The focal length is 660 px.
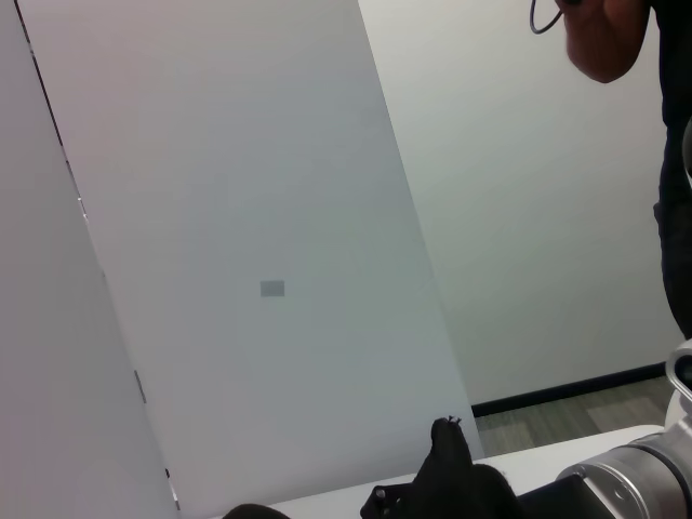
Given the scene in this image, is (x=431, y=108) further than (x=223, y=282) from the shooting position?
Yes

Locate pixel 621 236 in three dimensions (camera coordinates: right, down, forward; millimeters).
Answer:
(977, -92, 2300)

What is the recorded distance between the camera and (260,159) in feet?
2.737

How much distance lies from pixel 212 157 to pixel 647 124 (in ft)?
6.189

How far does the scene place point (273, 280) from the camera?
33.37 inches

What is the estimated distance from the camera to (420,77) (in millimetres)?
2239

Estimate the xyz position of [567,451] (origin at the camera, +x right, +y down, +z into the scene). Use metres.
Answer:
(0.264, 0.219, 0.770)

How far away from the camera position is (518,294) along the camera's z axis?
2.334m

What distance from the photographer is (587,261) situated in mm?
2314

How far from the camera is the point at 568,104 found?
7.366 ft

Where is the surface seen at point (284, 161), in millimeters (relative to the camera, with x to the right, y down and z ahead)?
(-68, -128, 834)

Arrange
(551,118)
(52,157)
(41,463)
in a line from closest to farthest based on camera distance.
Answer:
(41,463), (52,157), (551,118)

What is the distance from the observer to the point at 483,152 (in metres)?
2.270

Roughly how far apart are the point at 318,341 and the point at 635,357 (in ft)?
6.113

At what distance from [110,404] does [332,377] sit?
27.2cm

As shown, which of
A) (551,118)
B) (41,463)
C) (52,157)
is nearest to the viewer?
(41,463)

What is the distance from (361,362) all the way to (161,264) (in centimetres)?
28.7

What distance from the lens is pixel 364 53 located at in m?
0.823

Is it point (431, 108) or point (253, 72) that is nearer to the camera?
point (253, 72)

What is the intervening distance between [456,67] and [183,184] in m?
1.616

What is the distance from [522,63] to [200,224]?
5.623 ft

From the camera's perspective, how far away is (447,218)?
7.554 feet

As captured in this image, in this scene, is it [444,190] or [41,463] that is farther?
[444,190]
